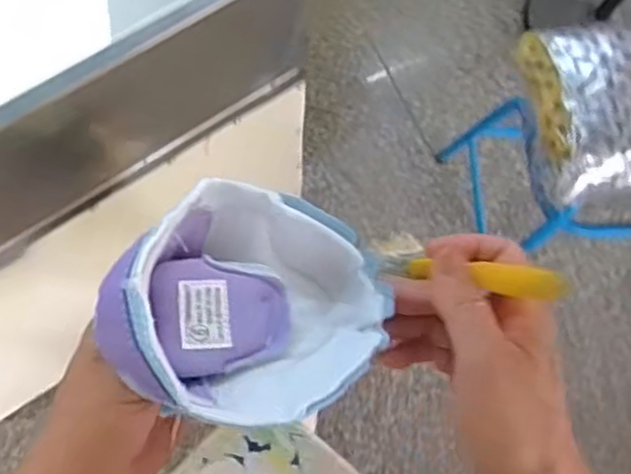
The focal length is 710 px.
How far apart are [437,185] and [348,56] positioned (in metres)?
0.390

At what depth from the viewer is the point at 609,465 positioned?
1494 mm

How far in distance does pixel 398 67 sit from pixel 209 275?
4.679 feet

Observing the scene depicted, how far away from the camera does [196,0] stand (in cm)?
59.9

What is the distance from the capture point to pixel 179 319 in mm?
340

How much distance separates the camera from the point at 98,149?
1.010m

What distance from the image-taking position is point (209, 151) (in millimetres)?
837

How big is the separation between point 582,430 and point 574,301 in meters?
0.278

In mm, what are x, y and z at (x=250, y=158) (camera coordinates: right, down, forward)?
(-84, -101, 909)

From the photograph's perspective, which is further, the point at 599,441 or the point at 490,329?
the point at 599,441

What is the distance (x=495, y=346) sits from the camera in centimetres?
33.3

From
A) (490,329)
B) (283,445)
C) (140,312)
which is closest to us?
(140,312)

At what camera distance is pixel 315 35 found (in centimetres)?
169.3

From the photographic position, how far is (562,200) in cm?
95.7

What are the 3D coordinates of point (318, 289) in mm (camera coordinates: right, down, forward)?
(1, 28, 373)

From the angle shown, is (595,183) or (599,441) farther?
(599,441)

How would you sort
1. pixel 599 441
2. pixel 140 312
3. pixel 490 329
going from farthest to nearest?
pixel 599 441
pixel 490 329
pixel 140 312

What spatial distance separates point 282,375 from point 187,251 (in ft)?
0.257

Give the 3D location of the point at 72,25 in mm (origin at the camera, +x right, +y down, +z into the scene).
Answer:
(-288, -251, 833)

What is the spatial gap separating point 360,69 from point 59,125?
0.869 m

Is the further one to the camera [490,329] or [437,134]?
[437,134]

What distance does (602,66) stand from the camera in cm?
92.6

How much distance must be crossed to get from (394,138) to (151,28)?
3.612 feet
